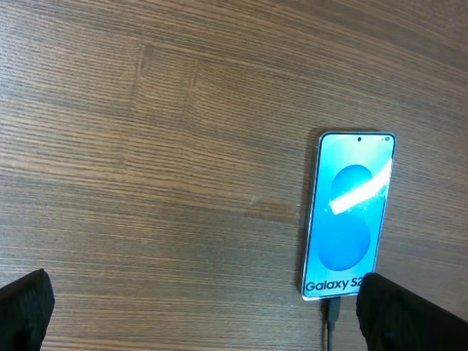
(1) Estimate depth: the phone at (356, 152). Answer in mm. Answer in a sentence.
Solution: I'd say 251mm.
(2) In order to align with the phone, should the arm translate left or right? Tell me briefly.
Solution: Right!
